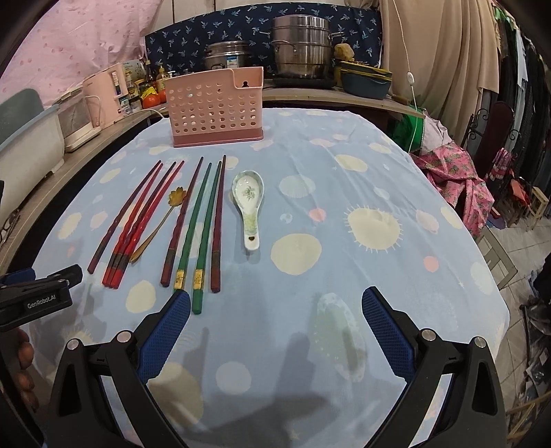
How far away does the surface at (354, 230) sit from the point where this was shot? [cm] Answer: approx. 21.3 cm
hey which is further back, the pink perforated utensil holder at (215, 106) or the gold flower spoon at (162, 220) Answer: the pink perforated utensil holder
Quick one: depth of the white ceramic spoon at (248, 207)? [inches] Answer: approx. 9.2 in
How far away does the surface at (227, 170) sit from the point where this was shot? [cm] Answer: approx. 29.9 cm
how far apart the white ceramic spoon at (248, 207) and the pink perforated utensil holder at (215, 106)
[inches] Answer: approx. 9.1 in
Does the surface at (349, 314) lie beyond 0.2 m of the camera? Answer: no
